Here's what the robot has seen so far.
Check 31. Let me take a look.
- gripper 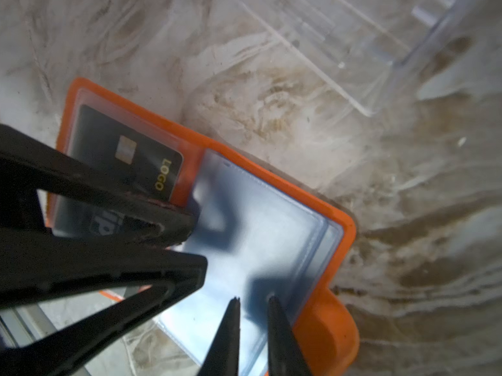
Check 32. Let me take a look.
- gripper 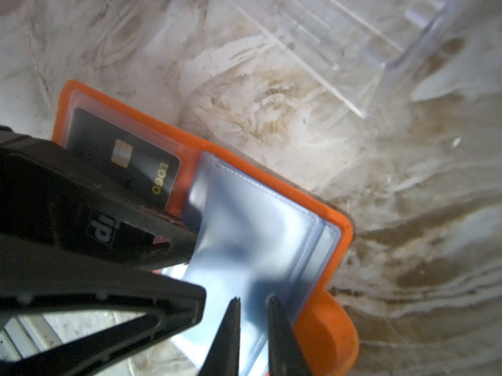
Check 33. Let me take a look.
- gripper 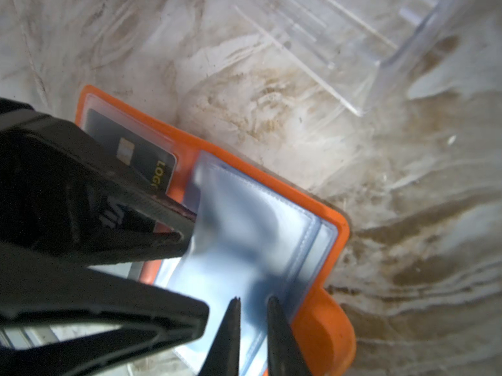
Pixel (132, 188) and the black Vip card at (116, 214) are 2.9 centimetres apart.
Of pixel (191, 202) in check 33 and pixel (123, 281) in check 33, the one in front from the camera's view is pixel (123, 281) in check 33.
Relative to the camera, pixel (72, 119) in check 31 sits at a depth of 11.4 centimetres.
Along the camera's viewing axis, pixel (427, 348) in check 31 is 7.9 centimetres out.
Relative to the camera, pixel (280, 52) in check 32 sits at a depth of 9.6 centimetres.
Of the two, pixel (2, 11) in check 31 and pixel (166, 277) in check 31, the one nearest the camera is pixel (166, 277) in check 31.
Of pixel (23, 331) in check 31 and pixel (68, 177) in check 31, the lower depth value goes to pixel (68, 177) in check 31.
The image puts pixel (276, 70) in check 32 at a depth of 9.7 centimetres.
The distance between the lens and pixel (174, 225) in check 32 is 10.0 centimetres.
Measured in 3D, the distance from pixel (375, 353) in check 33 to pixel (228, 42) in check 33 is 14.3 centimetres.
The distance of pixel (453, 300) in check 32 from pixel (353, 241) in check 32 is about 3.6 centimetres.
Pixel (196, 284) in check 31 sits 8.6 centimetres from the camera.
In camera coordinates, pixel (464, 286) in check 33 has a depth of 7.3 centimetres.
